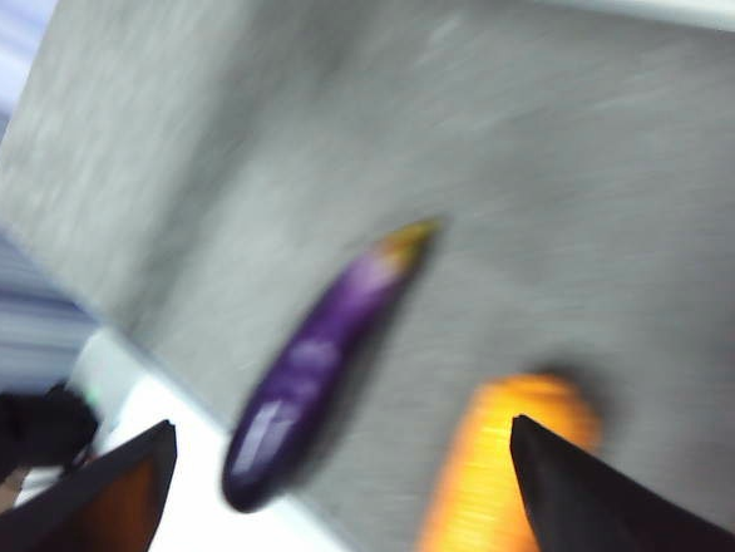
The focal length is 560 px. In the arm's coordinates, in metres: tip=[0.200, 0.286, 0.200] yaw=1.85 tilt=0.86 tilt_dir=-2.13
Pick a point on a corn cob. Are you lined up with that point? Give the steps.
Corn cob: at (497, 491)
Spot straight below the gripper: (577, 437)
Error right in the picture ≈ -0.022 m
Error up in the picture ≈ -0.022 m
Picture right, in the arm's axes = (cos(yaw), sin(yaw)) = (cos(1.85), sin(1.85)) = (-0.276, 0.961)
Picture up, in the arm's axes = (-sin(yaw), cos(yaw)) = (-0.961, -0.276)
Move = error right × picture right + error up × picture up = -0.022 × (-0.276, 0.961) + (-0.022) × (-0.961, -0.276) = (0.027, -0.015) m
Target = tip + move = (0.200, 0.286) + (0.027, -0.015) = (0.227, 0.271) m
Length of the move = √(0.027² + (-0.015)²) = 0.031 m
Lined up (within 0.02 m)? 0.031 ≥ 0.02, so no
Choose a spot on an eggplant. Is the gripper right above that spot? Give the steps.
Eggplant: at (315, 364)
Spot straight below the gripper: (577, 437)
Error right in the picture ≈ -0.122 m
Error up in the picture ≈ 0.036 m
Picture right, in the arm's axes = (cos(yaw), sin(yaw)) = (cos(1.85), sin(1.85)) = (-0.276, 0.961)
Picture up, in the arm's axes = (-sin(yaw), cos(yaw)) = (-0.961, -0.276)
Move = error right × picture right + error up × picture up = -0.122 × (-0.276, 0.961) + 0.036 × (-0.961, -0.276) = (-0.001, -0.127) m
Target = tip + move = (0.200, 0.286) + (-0.001, -0.127) = (0.199, 0.159) m
Length of the move = √((-0.001)² + (-0.127)²) = 0.127 m
Lined up (within 0.02 m)? 0.127 ≥ 0.02, so no
